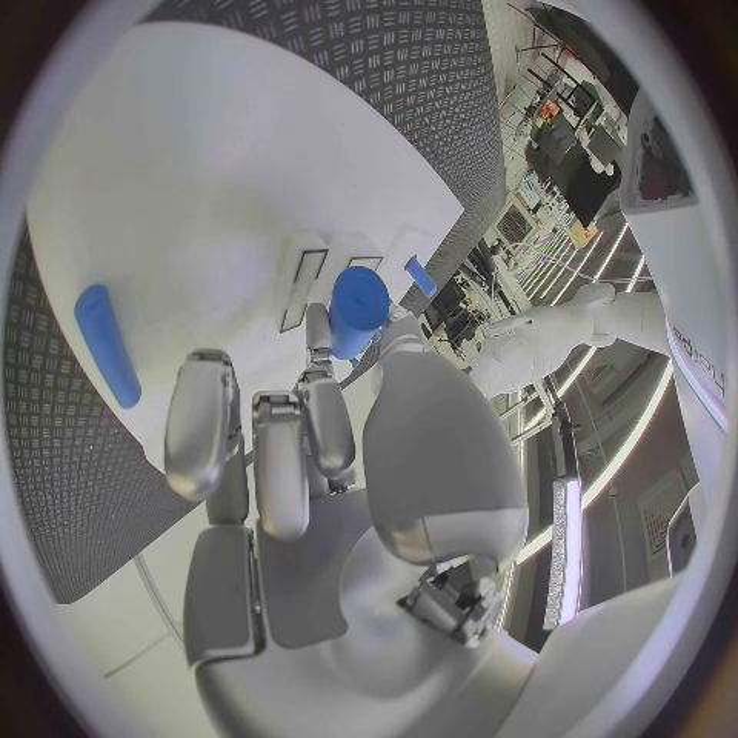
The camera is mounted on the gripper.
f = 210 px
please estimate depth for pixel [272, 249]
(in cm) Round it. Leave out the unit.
10
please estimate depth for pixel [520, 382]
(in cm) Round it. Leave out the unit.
30
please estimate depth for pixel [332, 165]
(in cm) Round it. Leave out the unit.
9
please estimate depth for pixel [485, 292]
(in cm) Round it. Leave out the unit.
69
